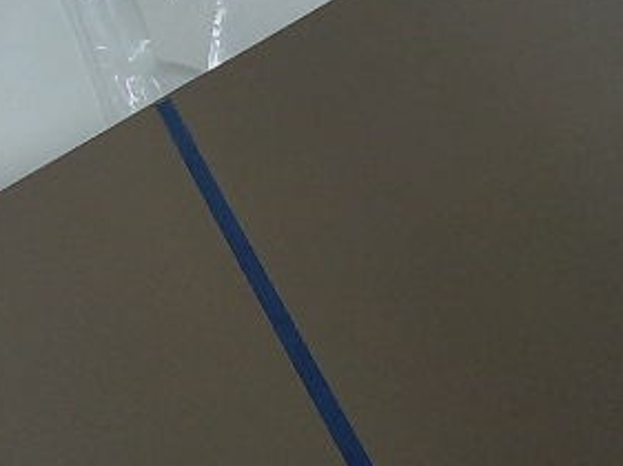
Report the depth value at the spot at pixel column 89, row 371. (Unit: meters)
about 0.530 m
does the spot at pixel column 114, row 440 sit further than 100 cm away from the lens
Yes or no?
no
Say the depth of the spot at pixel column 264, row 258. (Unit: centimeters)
about 53.4 cm
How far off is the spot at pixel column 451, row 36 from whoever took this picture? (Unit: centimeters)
about 56.6 cm
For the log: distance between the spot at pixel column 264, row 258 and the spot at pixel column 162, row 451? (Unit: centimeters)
about 10.6 cm
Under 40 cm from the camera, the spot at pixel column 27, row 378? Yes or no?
no
